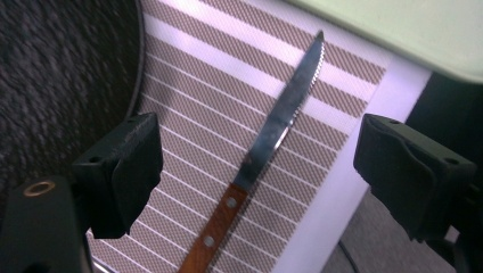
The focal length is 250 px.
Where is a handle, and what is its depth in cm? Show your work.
Pixel: (205, 247)
Opposite edges: (205, 227), (224, 238)
Apparent size = sqrt((224 - 205)**2 + (238 - 227)**2) = 22 px
True size ~ 1.4 cm
Distance from the camera = focal length * true size / apparent size = 250 * 1.4 / 22 = 15.9 cm
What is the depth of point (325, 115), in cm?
15.1
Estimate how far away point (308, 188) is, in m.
0.152
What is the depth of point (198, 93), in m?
0.161
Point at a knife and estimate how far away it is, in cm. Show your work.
Pixel: (280, 117)
Opposite edges: (248, 151), (267, 162)
Apparent size = sqrt((267 - 248)**2 + (162 - 151)**2) = 22 px
True size ~ 1.3 cm
Distance from the camera = focal length * true size / apparent size = 250 * 1.3 / 22 = 14.8 cm
